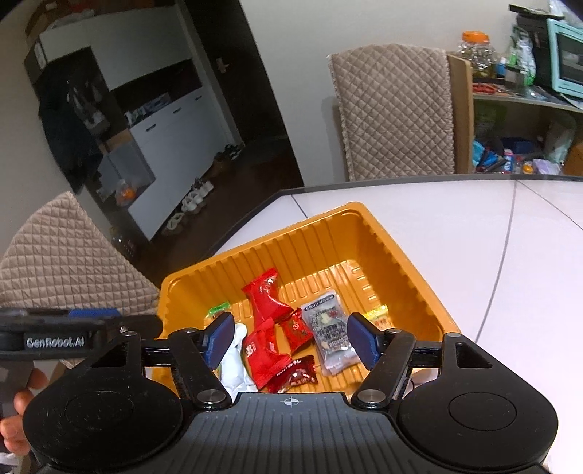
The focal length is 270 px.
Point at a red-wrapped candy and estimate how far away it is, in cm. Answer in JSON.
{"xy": [296, 331], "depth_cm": 27.1}
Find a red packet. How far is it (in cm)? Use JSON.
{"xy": [262, 290], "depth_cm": 30.9}
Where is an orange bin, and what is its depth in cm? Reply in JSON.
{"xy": [341, 251], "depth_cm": 33.9}
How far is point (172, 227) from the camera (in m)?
2.082
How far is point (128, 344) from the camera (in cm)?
7.5
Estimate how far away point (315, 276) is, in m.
0.345
